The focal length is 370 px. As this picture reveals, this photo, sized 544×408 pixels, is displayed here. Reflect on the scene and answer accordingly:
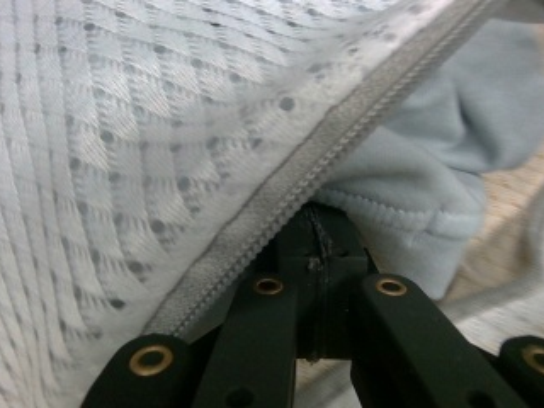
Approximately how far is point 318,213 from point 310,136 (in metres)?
0.027

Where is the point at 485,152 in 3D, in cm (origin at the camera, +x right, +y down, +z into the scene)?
(6.5, -1.6, 11.2)

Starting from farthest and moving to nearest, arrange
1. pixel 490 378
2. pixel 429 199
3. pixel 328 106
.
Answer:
pixel 429 199
pixel 328 106
pixel 490 378

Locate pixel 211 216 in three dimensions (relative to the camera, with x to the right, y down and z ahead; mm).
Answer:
(-13, 3, 77)

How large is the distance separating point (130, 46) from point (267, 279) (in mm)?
64

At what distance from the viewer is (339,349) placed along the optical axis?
7.5 cm

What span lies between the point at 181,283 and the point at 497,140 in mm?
100

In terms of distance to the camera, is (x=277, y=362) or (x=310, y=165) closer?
(x=277, y=362)

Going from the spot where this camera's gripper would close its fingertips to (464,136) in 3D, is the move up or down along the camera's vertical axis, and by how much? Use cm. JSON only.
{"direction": "up", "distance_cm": 2.8}

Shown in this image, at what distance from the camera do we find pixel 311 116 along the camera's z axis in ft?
0.240

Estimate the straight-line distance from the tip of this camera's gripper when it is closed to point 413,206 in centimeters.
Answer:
3.4

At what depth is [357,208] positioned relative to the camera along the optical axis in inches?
3.75

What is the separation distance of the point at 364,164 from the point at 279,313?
45 mm

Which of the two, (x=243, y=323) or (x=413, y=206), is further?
(x=413, y=206)

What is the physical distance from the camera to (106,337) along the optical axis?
7.8cm

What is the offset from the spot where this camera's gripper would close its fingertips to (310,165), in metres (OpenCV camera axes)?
(-0.003, -0.015, -0.039)

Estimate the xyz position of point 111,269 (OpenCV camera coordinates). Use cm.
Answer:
(-3.4, 1.4, 7.9)

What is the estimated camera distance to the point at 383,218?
94mm

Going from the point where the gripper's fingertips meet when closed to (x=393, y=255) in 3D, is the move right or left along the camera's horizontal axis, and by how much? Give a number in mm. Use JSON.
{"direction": "right", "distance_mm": 22}

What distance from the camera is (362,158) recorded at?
9.0cm

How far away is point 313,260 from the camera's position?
0.074m

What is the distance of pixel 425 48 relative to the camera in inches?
2.79

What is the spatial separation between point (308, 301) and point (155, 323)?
0.034 meters

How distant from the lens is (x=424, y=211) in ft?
0.305

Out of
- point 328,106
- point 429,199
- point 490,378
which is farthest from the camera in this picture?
point 429,199
